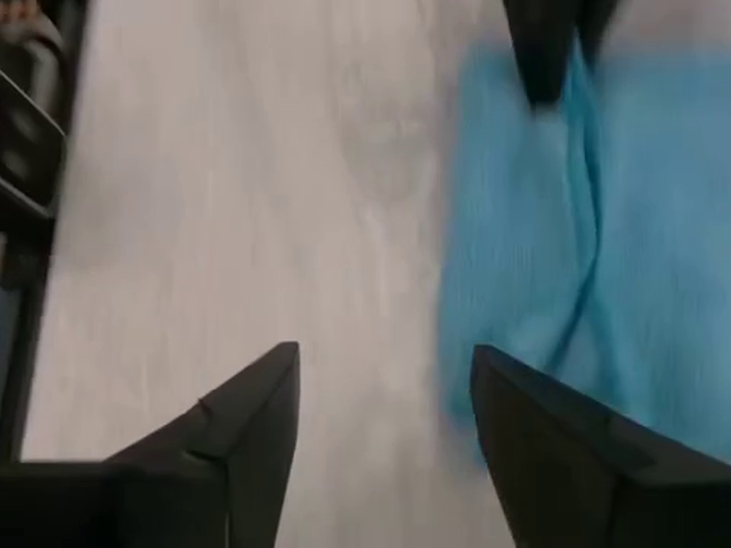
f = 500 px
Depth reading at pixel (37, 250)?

about 7.5 inches

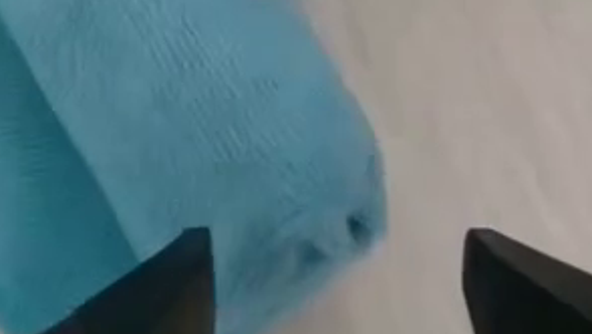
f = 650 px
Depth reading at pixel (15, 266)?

about 5.3 inches

